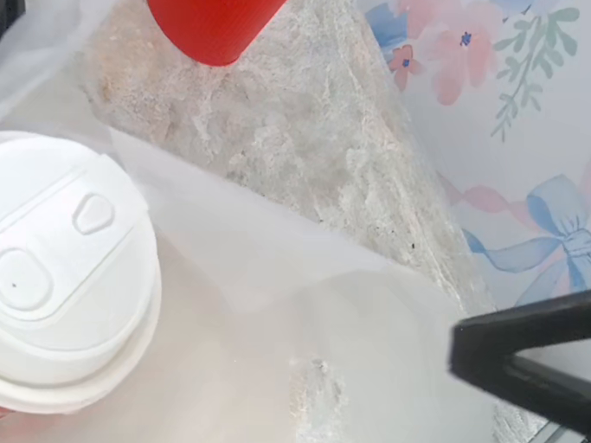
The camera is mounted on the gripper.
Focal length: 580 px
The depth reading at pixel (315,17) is 65.4 centimeters.
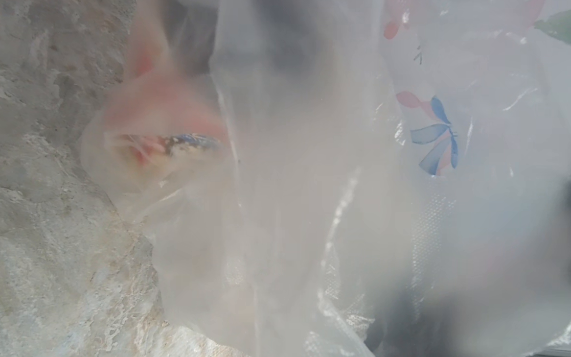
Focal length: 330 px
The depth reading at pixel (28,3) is 25.7 centimeters.
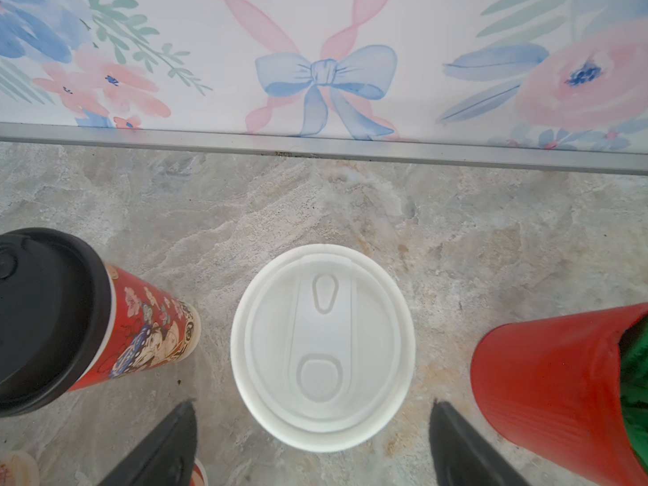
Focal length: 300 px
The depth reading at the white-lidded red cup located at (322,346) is 13.2 centimeters.
